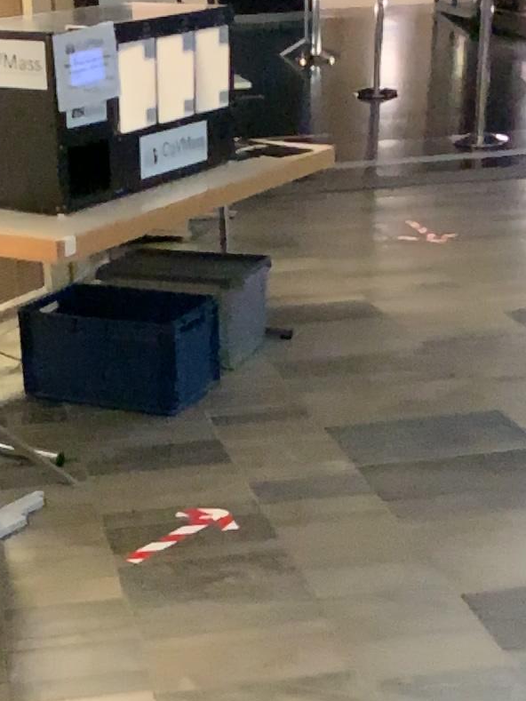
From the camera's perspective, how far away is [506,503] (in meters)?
3.91

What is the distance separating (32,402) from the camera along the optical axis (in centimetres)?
479

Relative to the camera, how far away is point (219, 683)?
3.02 metres

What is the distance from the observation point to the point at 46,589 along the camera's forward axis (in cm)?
345

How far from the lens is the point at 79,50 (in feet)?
14.2

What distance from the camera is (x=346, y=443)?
14.4ft

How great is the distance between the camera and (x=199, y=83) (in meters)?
4.88

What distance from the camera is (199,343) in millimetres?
4859
